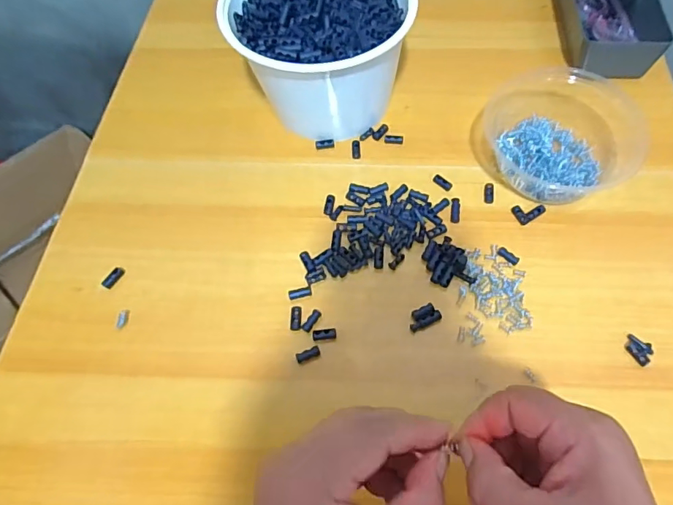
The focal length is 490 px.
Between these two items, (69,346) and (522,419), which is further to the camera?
(69,346)

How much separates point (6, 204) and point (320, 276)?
0.824 meters

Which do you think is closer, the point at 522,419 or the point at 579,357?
the point at 522,419

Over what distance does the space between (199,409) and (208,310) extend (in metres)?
0.077

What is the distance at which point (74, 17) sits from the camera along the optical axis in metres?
0.705

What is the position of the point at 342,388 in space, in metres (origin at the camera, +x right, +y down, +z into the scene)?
(0.006, 0.100, 0.371)

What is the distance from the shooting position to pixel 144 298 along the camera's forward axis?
0.432 meters

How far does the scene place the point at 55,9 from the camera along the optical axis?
0.697 m

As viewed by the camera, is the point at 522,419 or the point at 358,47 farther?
the point at 358,47

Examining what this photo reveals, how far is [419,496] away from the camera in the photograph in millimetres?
231

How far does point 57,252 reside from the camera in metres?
0.452

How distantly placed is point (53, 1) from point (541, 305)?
28.57 inches

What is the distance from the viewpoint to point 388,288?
16.10 inches

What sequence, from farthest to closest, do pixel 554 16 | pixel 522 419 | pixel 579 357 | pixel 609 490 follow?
1. pixel 554 16
2. pixel 579 357
3. pixel 522 419
4. pixel 609 490

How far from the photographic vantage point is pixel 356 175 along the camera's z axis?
458 millimetres

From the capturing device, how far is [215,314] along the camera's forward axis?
417 millimetres

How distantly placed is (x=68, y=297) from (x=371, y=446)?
31.8 centimetres

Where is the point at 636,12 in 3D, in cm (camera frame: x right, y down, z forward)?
(33.1, -26.5, 49.5)

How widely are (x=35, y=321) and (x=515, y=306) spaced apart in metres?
0.384

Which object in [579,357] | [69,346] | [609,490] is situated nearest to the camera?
[609,490]

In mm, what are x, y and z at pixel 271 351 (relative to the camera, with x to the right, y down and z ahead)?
(-49, 76, 395)

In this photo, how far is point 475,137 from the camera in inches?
18.54

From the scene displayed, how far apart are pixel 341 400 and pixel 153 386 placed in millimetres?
146
